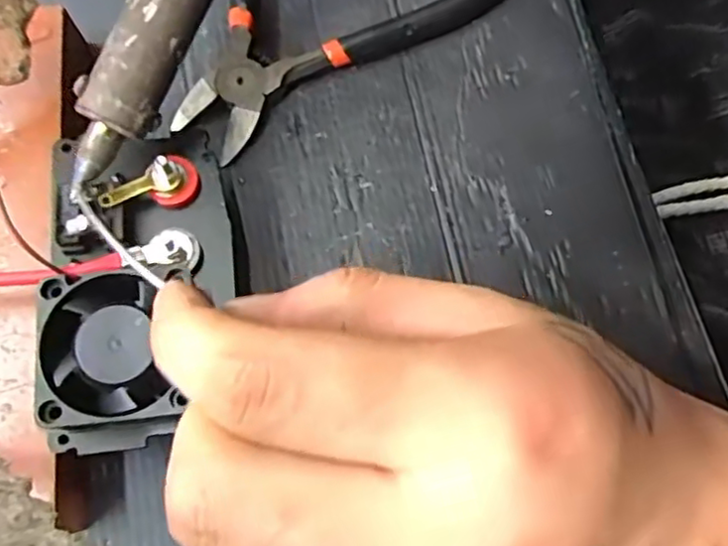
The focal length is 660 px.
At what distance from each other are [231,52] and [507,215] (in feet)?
0.37

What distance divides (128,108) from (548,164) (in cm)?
14.2

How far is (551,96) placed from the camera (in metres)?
0.24

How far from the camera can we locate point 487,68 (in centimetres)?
24.6

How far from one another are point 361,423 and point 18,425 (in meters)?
0.12

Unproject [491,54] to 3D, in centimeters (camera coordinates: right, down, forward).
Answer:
(4.8, -8.3, 24.8)

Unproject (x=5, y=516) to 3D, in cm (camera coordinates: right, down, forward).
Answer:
(-8.3, 5.6, 15.1)

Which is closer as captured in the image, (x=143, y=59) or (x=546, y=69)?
(x=143, y=59)

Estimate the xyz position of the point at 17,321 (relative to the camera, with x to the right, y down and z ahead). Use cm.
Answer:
(-10.2, 1.4, 19.3)

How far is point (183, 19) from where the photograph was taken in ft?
0.60

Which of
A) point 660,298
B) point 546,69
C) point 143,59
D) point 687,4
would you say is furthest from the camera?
point 687,4

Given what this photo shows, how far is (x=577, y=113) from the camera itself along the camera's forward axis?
24.1cm

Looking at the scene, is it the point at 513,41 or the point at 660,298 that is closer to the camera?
the point at 660,298

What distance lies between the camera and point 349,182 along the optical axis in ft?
0.76

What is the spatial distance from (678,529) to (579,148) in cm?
13.6

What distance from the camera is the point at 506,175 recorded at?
23.4 cm

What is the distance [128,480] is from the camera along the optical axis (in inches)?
7.90

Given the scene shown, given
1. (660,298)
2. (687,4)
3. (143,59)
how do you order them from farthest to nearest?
(687,4), (660,298), (143,59)

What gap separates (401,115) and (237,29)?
0.07m

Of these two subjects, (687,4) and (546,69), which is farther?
(687,4)

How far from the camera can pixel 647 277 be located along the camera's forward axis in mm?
223

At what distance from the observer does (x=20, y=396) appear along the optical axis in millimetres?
187
